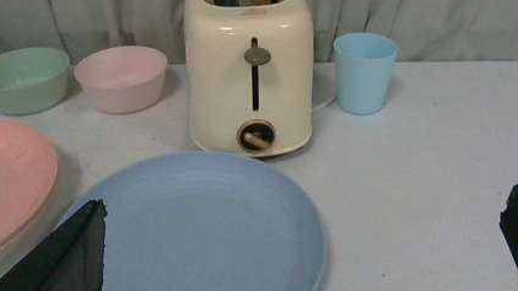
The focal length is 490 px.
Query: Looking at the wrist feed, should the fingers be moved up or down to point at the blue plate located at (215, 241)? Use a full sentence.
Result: To line up on the blue plate located at (215, 241), the camera view shows the gripper should go down.
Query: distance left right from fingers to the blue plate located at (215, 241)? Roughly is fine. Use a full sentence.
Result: Laterally, the blue plate located at (215, 241) lies away from the gripper tips by 3 centimetres to the left.
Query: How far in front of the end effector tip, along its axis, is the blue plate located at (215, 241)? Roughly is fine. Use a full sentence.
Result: Only counting the approach direction, the blue plate located at (215, 241) is forward of the fingertip plane by 23 centimetres.
